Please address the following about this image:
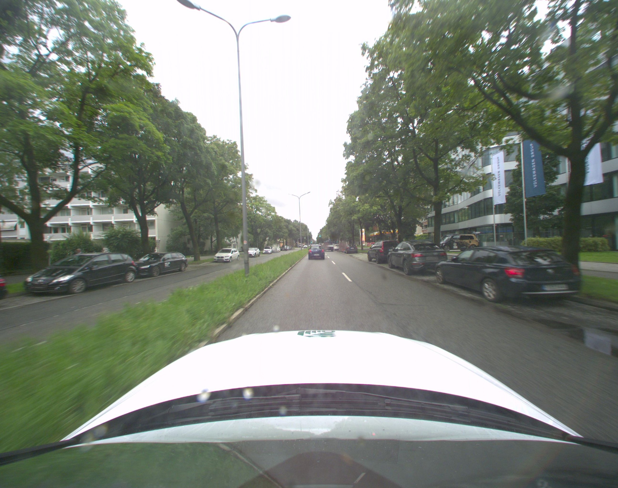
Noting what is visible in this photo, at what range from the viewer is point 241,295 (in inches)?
217

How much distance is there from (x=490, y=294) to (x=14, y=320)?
12.0m

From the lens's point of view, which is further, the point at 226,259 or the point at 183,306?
the point at 226,259

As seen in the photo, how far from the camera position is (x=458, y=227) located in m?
41.2

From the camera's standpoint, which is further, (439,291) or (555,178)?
(555,178)

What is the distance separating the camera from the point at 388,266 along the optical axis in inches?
602

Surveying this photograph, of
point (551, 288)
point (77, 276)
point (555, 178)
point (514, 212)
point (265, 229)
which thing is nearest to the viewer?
point (551, 288)

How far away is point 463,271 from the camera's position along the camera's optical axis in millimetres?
7288

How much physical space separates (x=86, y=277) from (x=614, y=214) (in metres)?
36.8

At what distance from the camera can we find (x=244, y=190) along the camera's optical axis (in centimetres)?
887

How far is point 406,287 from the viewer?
26.5 ft

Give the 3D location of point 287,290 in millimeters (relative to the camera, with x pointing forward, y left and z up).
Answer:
(7811, 864, -1583)

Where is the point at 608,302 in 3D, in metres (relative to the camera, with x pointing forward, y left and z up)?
(5.17, -6.59, -1.33)

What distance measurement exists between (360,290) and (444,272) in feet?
11.1

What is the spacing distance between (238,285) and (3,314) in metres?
6.79

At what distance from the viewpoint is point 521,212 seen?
24556 mm

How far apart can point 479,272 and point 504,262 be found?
0.69 meters

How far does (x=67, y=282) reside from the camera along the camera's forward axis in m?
9.18

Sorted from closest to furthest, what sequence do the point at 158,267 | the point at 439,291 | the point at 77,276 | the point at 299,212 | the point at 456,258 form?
the point at 439,291, the point at 456,258, the point at 77,276, the point at 158,267, the point at 299,212

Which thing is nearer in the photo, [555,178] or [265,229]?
[555,178]

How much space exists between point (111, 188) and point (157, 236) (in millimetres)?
26567

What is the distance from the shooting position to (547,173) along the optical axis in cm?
2107

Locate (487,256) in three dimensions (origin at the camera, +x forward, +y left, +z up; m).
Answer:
(6.81, -5.13, -0.41)
